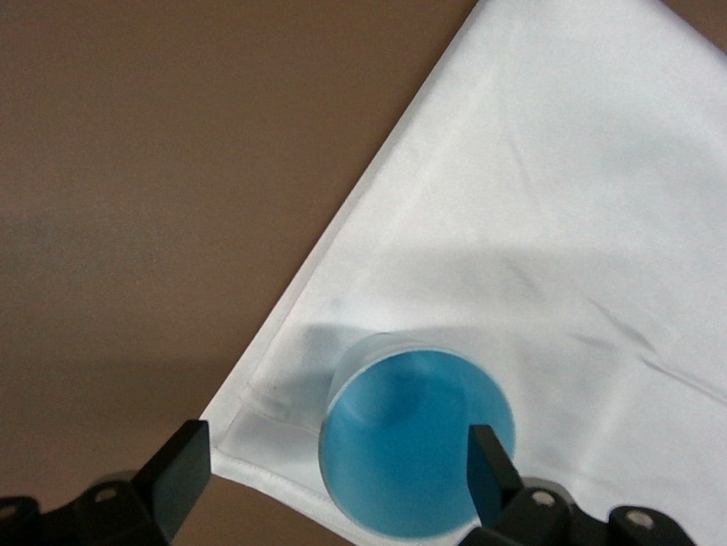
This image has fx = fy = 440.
> Is the cloth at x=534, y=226 to your left, gripper-wise? Return a boolean.
False
> aligned with the blue cup within 2 inches? Return a boolean.
True
> Along the gripper's pointing direction, how far is the fingertip plane from the blue cup?
3.2 inches
> wrist cam: the cloth above or below the jaws' center line, how far
Up: 3.3 inches
> How much does the wrist need to advance for the fingertips to be even with the cloth?
4.1 inches
